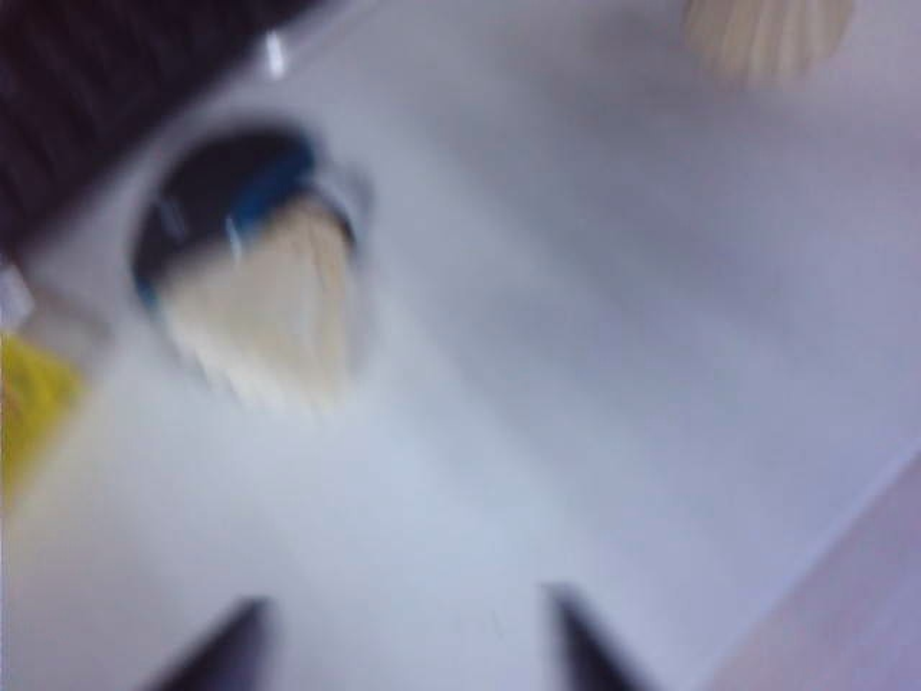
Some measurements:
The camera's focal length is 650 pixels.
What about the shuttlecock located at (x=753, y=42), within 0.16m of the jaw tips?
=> no
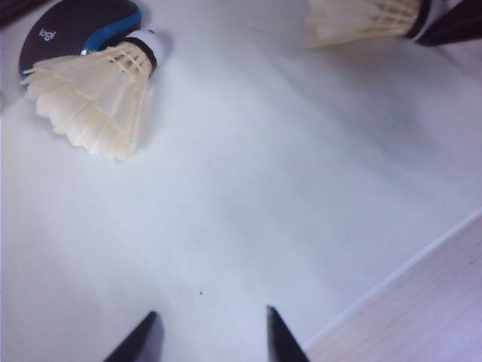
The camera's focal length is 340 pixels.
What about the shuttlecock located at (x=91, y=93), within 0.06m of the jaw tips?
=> no
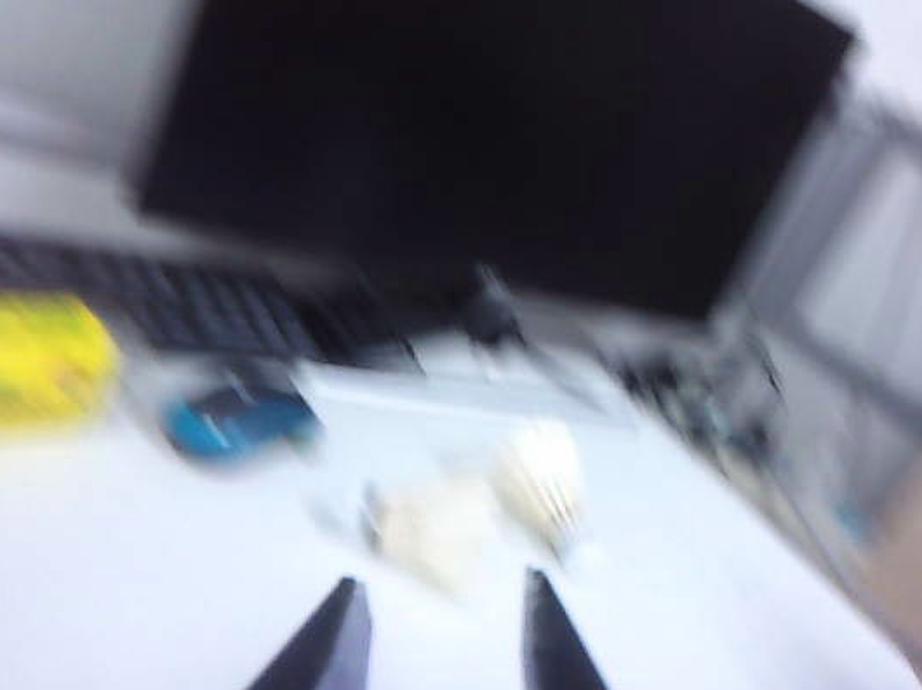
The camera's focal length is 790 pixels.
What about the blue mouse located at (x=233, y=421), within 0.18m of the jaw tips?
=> no
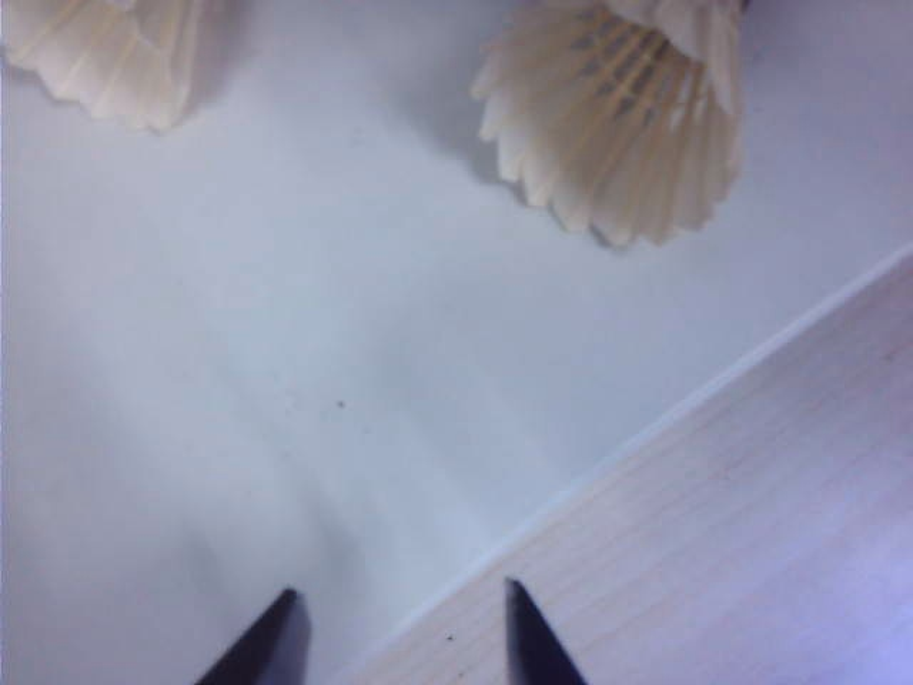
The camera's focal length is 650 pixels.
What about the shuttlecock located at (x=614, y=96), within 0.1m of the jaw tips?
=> no
